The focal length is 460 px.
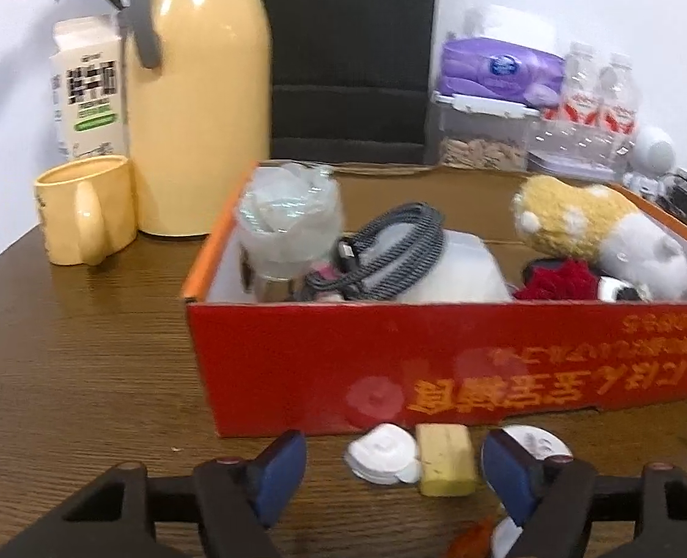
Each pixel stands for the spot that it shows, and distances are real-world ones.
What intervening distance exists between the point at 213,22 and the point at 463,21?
0.35 meters

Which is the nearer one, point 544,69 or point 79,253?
point 79,253

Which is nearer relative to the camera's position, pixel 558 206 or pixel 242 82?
pixel 558 206

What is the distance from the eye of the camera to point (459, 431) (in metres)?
0.18

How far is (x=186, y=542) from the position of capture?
14.0 centimetres

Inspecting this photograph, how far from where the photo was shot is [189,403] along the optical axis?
0.21 metres

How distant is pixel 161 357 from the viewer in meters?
0.24

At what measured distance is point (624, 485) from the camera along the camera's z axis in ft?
0.26

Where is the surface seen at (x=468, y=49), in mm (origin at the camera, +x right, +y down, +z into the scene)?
(129, -255, 443)

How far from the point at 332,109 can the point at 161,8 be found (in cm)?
23.0

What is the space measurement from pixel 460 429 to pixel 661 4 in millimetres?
720

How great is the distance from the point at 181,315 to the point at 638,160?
2.085ft

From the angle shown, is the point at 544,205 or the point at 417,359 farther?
the point at 544,205

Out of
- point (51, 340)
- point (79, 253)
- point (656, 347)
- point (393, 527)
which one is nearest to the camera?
point (393, 527)

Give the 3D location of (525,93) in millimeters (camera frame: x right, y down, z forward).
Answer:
(191, -207, 440)

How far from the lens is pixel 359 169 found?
1.192 ft

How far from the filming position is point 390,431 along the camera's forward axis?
0.18 m

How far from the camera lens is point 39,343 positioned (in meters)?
0.25

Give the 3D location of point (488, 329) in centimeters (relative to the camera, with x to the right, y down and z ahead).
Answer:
(5.5, 1.9, 16.8)

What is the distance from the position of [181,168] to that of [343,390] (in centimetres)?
27.7

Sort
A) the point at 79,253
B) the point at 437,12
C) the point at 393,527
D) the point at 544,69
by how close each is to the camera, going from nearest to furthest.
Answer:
the point at 393,527 → the point at 79,253 → the point at 544,69 → the point at 437,12

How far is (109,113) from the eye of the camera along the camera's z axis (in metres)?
0.44

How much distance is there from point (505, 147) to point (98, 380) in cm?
45.6
